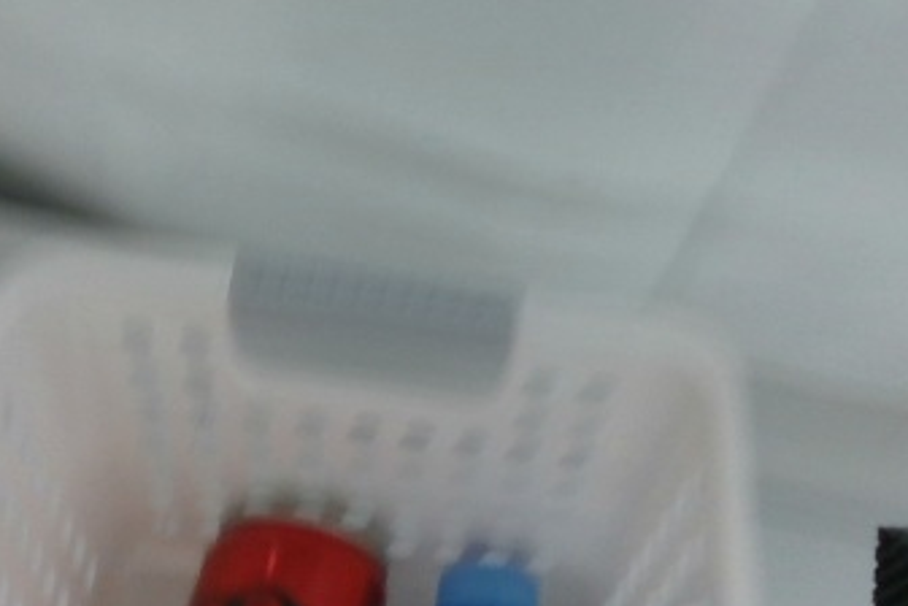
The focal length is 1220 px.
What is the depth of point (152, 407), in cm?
33.9
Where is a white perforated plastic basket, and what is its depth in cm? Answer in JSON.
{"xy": [149, 409], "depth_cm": 34.0}
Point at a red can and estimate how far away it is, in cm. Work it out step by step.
Position in the image: (287, 596)
Endpoints: (198, 584), (382, 584)
Size in pixels = 382 - 198 = 184 px
True size ≈ 5.4 cm
Depth = focal length * true size / size in pixels = 1220 * 5.4 / 184 = 35.8 cm
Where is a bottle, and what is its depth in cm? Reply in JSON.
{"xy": [487, 593], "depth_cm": 36.7}
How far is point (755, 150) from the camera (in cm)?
33.6
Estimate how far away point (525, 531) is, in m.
0.37
